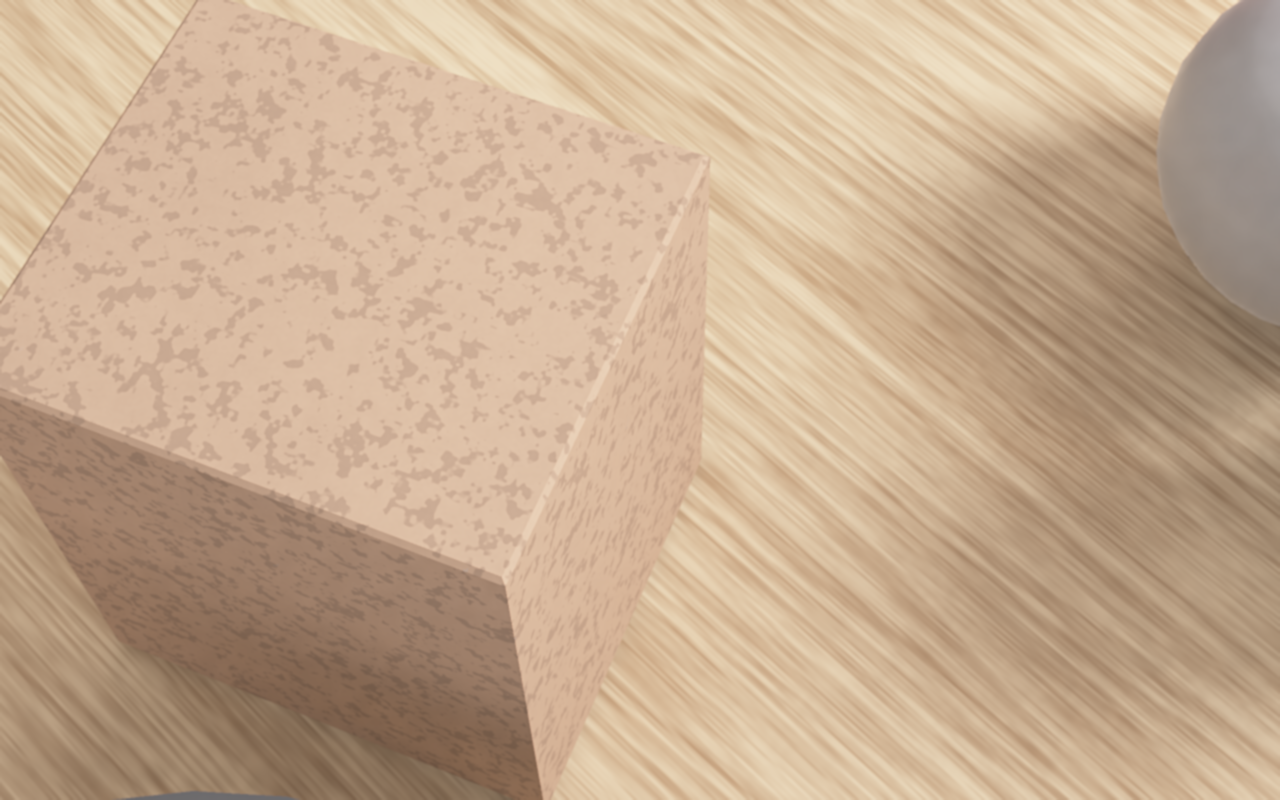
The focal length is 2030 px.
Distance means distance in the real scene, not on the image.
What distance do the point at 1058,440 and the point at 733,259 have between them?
71 mm

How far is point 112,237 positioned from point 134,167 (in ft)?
0.039

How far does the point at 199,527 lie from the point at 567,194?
7.0 cm

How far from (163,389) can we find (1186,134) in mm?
184

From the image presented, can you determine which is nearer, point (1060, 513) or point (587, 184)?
point (587, 184)

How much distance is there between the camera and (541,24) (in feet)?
1.384

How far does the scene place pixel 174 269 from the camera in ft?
0.918

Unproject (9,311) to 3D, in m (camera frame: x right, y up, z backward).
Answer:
(-0.086, 0.012, -0.277)

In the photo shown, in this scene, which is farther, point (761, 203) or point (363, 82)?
point (761, 203)

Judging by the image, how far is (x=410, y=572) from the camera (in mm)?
267

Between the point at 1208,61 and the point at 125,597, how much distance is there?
0.205 m

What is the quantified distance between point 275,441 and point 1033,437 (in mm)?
161

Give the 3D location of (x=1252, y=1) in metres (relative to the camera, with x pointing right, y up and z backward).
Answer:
(0.107, 0.069, -0.354)

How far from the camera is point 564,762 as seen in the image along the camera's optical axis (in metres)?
0.342

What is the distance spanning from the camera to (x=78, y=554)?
0.321m

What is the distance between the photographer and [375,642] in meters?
0.298

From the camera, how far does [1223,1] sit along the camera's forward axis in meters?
0.422

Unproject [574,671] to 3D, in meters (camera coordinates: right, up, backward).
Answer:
(-0.010, -0.043, -0.323)

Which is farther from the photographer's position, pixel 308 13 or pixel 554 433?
pixel 308 13

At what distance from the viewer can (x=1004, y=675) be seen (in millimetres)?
352

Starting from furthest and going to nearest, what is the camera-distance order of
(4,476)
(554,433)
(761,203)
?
(761,203) → (4,476) → (554,433)

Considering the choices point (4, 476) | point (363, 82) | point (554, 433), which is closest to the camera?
point (554, 433)

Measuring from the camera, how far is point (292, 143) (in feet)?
0.951
